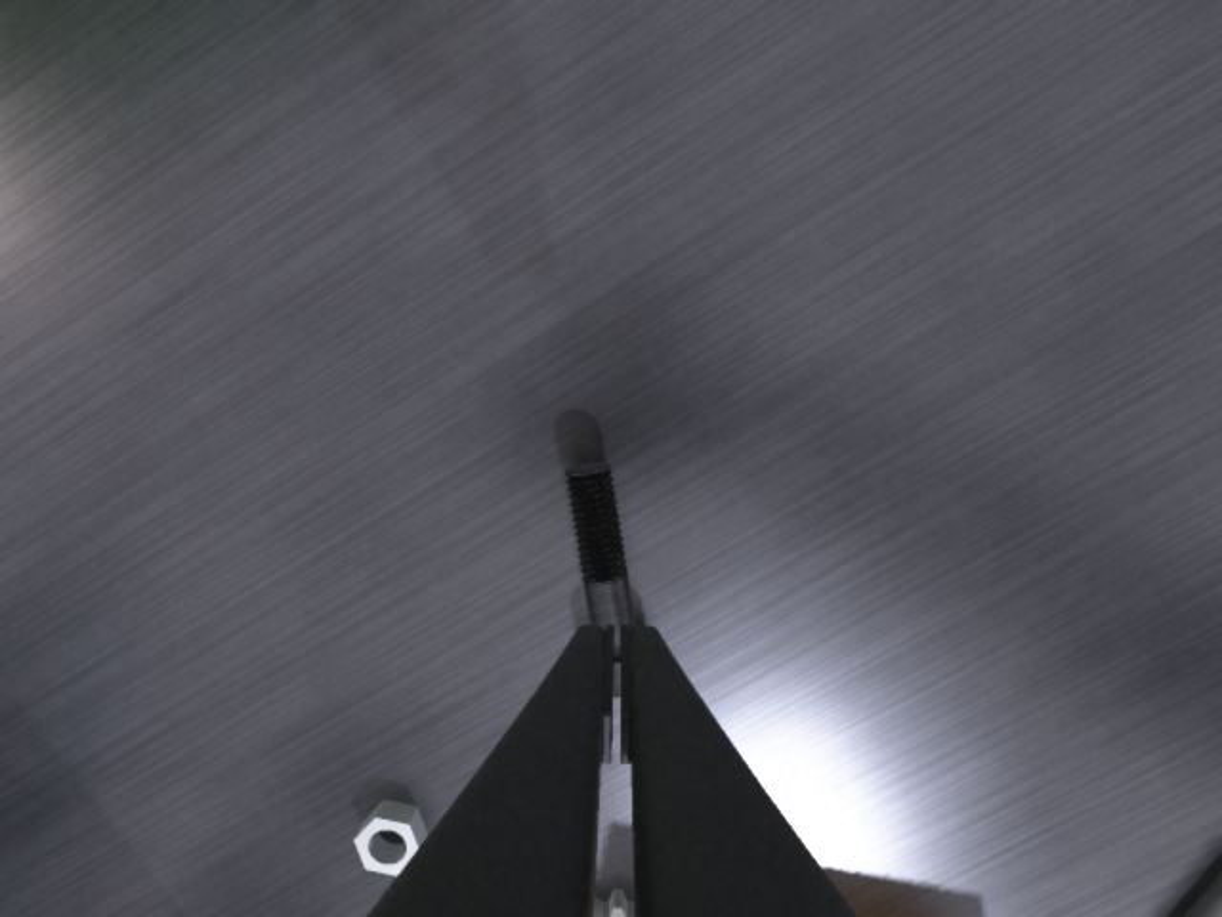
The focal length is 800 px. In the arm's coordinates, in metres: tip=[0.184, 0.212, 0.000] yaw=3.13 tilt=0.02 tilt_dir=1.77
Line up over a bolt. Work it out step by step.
Bolt: at (602, 551)
Where the gripper would land: (617, 543)
Error right in the image ~ -0.004 m
Error up in the image ~ -0.001 m
Image right, in the arm's axes = (cos(yaw), sin(yaw)) = (cos(3.13), sin(3.13)) = (-1.000, 0.012)
Image up, in the arm's axes = (-sin(yaw), cos(yaw)) = (-0.012, -1.000)
Move = error right * image right + error up * image up = -0.004 * (-1.000, 0.012) + (-0.001) * (-0.012, -1.000) = (0.004, 0.001) m
New position = tip + move = (0.184, 0.212) + (0.004, 0.001) = (0.188, 0.213) m
Length of the move = sqrt(0.004**2 + 0.001**2) = 0.004 m
Lined up to begin with (within 0.02 m)? 0.004 < 0.02, so yes
